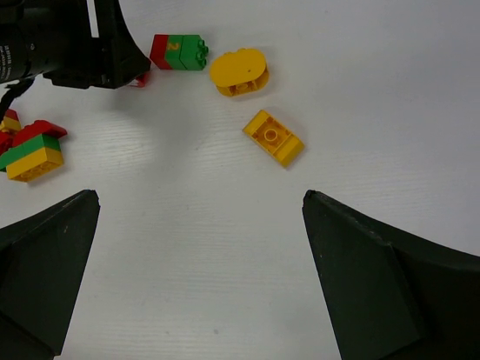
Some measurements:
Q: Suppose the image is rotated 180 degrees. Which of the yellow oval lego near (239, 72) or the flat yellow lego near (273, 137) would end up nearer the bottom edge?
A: the yellow oval lego
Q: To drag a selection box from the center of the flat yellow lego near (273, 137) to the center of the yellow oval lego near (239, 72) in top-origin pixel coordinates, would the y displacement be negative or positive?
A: negative
